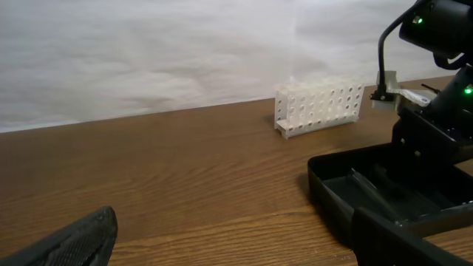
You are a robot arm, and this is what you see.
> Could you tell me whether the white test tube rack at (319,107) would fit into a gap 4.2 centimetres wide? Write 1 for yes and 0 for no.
0
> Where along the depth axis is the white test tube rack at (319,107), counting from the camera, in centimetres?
48.0 centimetres
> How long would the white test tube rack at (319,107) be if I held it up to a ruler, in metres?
0.186 metres
